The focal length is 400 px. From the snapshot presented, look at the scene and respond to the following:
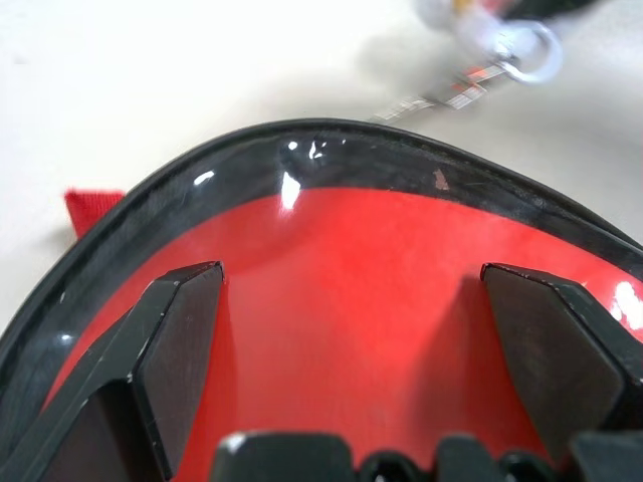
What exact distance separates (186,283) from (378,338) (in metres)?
0.048

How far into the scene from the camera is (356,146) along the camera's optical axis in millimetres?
124

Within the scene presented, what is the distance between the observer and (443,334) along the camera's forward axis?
99 millimetres

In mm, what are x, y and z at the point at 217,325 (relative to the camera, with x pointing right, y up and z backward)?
(-26, -20, -99)

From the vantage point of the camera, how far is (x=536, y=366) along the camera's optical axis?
3.10 inches

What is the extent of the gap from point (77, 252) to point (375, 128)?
0.300 ft

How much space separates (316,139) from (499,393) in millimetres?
86

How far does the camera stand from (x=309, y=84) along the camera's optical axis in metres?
0.172

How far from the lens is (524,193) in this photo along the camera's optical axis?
0.119 metres

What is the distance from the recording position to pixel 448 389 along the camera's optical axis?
92 mm

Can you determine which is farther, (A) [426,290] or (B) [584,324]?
(A) [426,290]

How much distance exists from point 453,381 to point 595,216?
0.068 meters

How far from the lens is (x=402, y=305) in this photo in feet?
0.339

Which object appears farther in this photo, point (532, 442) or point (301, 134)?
point (301, 134)

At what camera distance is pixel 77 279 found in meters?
0.096

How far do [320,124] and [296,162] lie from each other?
0.015 m

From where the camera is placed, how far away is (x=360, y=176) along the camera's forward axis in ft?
0.400

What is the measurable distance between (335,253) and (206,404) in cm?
4.9

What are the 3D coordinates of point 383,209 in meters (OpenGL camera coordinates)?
(0.018, 0.010, -0.118)

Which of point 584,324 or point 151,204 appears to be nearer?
point 584,324

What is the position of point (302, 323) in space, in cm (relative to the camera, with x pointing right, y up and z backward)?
(-0.5, -2.0, -10.0)
